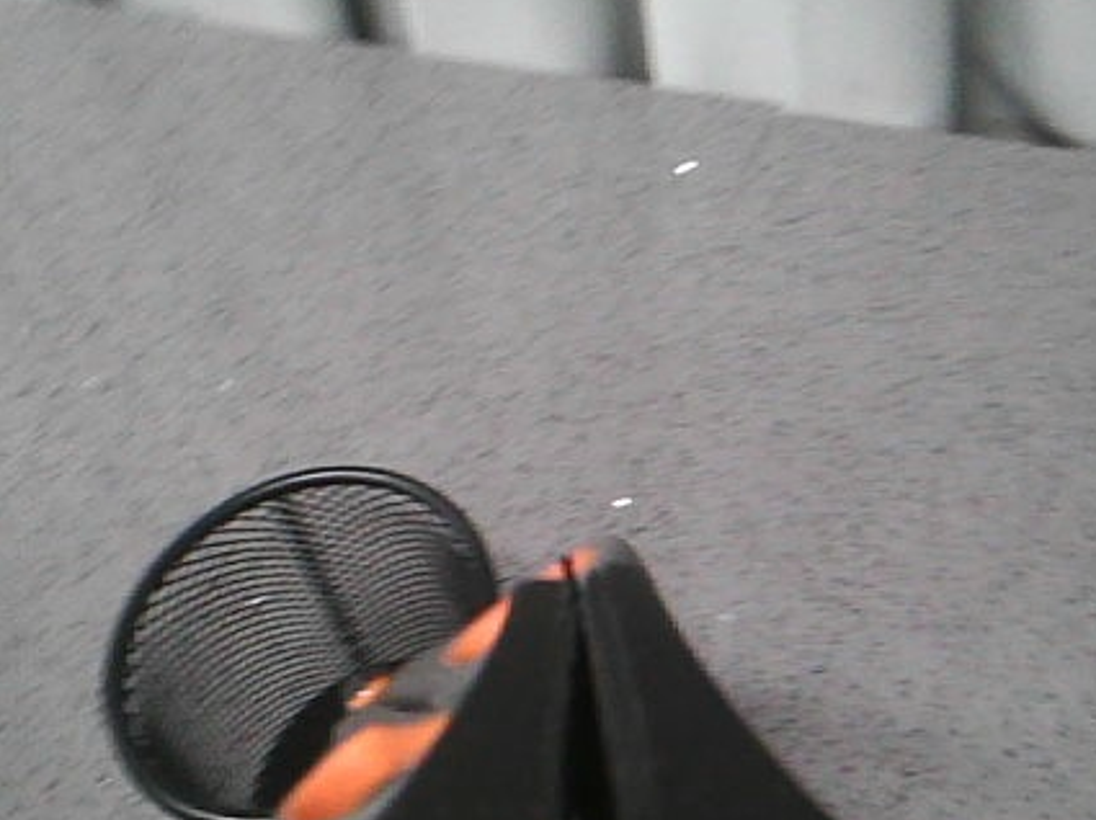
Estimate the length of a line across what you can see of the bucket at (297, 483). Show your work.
Real size ≈ 8.6 cm
Edges: (152, 800), (401, 478)
Size in pixels = √((401 - 152)² + (800 - 478)²) = 407 px
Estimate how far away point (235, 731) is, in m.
0.333
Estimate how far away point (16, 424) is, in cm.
46.1
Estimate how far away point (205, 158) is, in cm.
55.3
